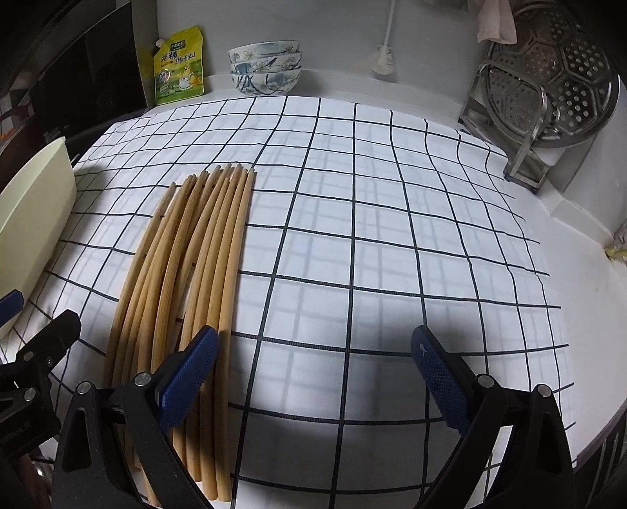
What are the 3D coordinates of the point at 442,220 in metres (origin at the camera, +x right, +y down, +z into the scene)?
(0.107, -0.039, 0.181)

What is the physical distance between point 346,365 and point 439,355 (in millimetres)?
51

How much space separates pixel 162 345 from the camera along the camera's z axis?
0.341 feet

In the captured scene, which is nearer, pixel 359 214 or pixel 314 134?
pixel 359 214

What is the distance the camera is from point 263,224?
0.165 m

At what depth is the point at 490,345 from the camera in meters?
0.122

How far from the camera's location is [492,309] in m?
0.136

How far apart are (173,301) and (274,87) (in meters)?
0.333

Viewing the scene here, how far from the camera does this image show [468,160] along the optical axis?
0.247 meters

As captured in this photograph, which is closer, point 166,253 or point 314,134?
point 166,253

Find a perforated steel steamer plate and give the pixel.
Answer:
[556,74]

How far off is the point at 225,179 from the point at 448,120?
44.5cm

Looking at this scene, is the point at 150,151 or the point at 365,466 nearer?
the point at 365,466

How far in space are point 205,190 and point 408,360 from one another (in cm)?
19.3

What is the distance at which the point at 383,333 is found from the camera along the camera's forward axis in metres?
0.127

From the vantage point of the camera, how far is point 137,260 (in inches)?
5.36

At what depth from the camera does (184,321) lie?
0.119 metres

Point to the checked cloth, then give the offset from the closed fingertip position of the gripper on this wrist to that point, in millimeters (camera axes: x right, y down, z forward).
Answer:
(372,235), offset (40, -59, 37)

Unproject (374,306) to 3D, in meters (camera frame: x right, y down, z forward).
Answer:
(0.034, 0.023, 0.136)
